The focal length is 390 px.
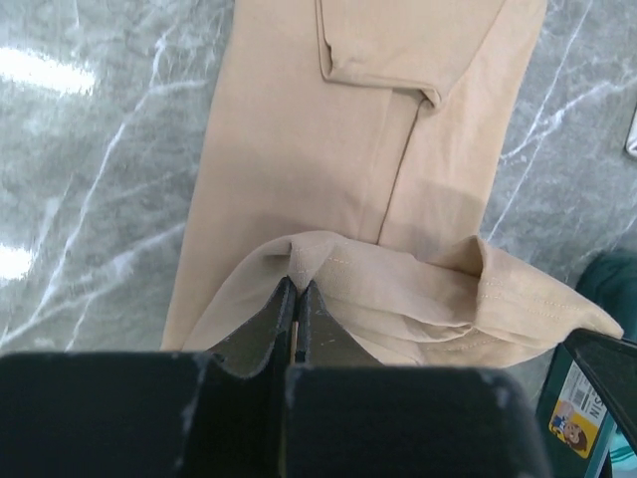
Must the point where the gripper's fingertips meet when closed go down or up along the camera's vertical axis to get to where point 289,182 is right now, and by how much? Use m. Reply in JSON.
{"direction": "up", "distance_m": 0.055}

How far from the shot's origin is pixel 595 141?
0.394m

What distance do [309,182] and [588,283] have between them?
1.237 ft

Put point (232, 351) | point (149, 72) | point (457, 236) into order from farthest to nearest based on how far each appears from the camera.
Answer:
point (457, 236) > point (149, 72) > point (232, 351)

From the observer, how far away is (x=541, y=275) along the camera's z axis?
20.7 centimetres

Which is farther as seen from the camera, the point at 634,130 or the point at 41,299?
the point at 634,130

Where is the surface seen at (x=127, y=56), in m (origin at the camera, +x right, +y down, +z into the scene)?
(-0.093, -0.091, 0.189)

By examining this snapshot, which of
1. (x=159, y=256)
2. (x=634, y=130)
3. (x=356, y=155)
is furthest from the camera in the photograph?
(x=634, y=130)

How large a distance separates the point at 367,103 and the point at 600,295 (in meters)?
0.360

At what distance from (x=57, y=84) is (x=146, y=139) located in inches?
1.74

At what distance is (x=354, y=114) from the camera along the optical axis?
0.256 meters

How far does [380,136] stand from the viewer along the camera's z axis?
0.886 feet

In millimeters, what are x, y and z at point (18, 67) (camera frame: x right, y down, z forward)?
(-132, -77, 171)

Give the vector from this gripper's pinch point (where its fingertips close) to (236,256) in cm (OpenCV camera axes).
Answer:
(-4.4, -0.8, 9.3)

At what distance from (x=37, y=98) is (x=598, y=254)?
0.545 metres

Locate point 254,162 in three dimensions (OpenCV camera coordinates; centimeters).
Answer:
(-3.7, -4.7, 23.2)

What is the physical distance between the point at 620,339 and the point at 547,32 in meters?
0.255

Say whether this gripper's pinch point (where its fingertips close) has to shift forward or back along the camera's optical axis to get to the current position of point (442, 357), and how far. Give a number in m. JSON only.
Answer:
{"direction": "forward", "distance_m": 0.057}

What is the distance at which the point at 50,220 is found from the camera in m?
0.191

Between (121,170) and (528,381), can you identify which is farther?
(528,381)

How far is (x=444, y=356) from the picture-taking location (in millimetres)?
207

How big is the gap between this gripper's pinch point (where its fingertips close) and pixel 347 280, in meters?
0.020

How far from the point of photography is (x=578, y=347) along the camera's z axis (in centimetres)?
21.7

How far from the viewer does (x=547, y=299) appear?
0.206m

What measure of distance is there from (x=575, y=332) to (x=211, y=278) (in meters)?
0.213

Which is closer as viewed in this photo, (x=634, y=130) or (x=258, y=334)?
(x=258, y=334)

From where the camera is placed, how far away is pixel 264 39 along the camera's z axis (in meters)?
0.217
